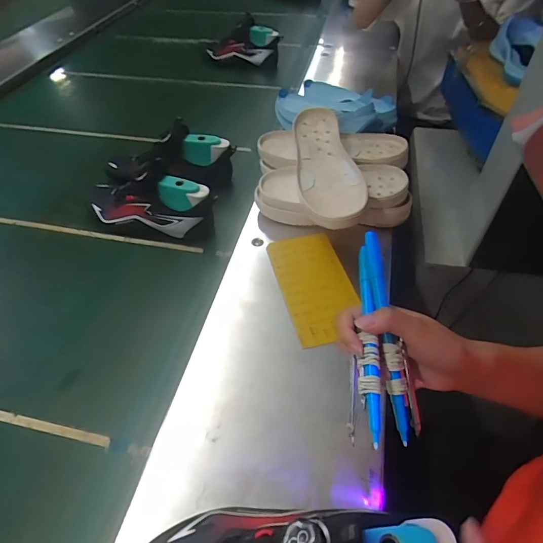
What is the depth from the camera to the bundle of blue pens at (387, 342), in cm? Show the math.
Edge pixels: (359, 249), (406, 447)
True size across the line of sight ≈ 16.3 cm
Size in pixels = √((406 - 359)² + (447 - 249)²) = 204 px
Focal length ≈ 390 px
Depth = focal length × true size / size in pixels = 390 × 16.3 / 204 = 31.2 cm
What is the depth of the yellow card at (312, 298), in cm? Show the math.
Edge pixels: (295, 237), (334, 342)
True size across the line of sight ≈ 15.9 cm
Size in pixels = √((334 - 295)² + (342 - 237)²) = 112 px
Depth = focal length × true size / size in pixels = 390 × 15.9 / 112 = 55.4 cm
